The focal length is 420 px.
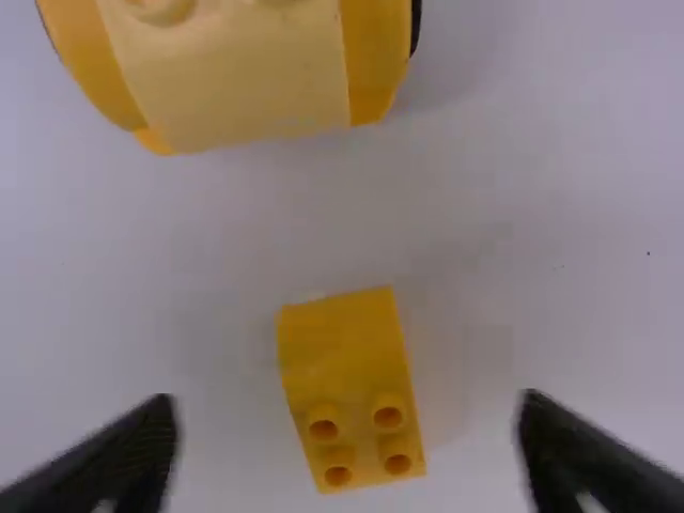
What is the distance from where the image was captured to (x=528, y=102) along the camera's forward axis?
9.8 centimetres

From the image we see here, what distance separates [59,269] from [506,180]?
0.383ft

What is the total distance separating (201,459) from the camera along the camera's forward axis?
13.6cm

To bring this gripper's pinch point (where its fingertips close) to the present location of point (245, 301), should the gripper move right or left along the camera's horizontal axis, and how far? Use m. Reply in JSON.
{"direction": "left", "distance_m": 0.027}

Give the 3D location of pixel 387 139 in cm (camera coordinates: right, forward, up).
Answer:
(1.0, 9.9, 2.9)

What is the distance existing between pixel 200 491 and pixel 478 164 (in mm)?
136

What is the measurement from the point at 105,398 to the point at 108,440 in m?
0.064

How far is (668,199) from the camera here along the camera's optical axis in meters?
0.109

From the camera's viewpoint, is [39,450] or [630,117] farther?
[39,450]

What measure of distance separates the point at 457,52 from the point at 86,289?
110 mm

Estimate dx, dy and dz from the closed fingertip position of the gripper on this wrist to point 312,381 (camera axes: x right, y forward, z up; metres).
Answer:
(-0.008, 0.002, 0.007)

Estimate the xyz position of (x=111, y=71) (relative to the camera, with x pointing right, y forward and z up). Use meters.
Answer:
(-0.034, 0.062, 0.028)

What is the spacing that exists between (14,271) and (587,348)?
0.162 metres

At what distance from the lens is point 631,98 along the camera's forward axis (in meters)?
0.099

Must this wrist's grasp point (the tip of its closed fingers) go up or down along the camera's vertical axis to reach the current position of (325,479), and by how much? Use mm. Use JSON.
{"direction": "down", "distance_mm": 21}

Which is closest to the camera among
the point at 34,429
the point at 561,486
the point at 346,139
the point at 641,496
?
the point at 641,496

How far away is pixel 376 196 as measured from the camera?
0.343 feet

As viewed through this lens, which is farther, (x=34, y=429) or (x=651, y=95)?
(x=34, y=429)

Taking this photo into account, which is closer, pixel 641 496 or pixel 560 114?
pixel 641 496

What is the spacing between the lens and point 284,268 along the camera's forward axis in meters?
0.111

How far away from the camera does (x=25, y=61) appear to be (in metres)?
0.089

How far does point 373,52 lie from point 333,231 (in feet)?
0.164

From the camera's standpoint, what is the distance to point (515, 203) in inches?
4.22

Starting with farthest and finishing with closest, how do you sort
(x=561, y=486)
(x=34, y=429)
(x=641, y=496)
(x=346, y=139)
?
(x=34, y=429) > (x=346, y=139) > (x=561, y=486) > (x=641, y=496)

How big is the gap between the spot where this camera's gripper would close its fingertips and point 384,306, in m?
0.028

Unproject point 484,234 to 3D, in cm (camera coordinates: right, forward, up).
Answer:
(3.7, 11.0, 0.7)

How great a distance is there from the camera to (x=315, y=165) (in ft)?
0.331
